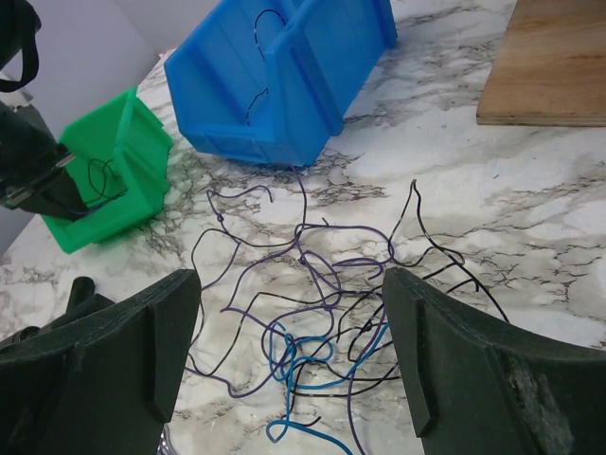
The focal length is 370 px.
The approach depth from the fingertips to the wooden board located at (547, 75) is about 0.190 meters.
In the pointing direction, the distance still to close between the jaws and the green bin located at (118, 144) is 0.241 meters.
Relative to the jaws, the side-to-side position of the blue bin located at (276, 85) is 0.015 meters left.
